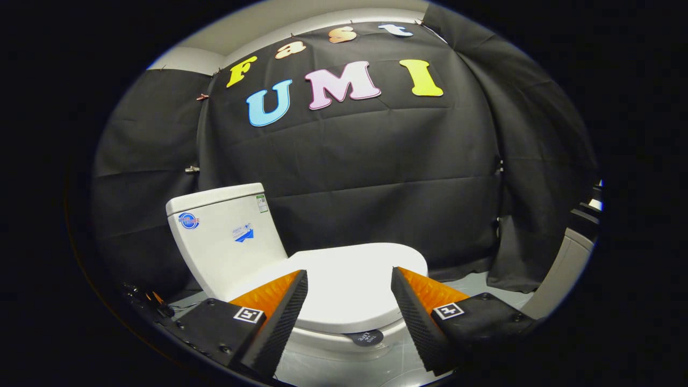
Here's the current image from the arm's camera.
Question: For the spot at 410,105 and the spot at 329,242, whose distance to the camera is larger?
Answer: The spot at 329,242

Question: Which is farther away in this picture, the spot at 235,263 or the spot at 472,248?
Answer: The spot at 472,248

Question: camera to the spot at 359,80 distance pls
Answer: 67.2 centimeters

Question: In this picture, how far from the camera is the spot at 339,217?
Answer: 81.9 centimeters

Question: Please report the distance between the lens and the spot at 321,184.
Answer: 80.4 centimeters

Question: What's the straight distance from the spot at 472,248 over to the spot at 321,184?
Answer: 90.2 centimeters

